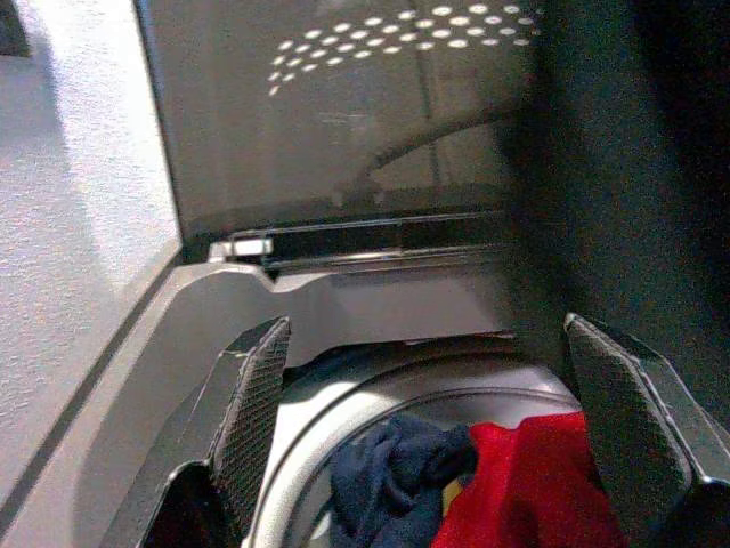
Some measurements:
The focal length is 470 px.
Find the red garment. Give the pixel, then the depth in millimetres. (525, 484), 295mm
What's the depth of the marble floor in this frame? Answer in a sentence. I can't see the marble floor here.
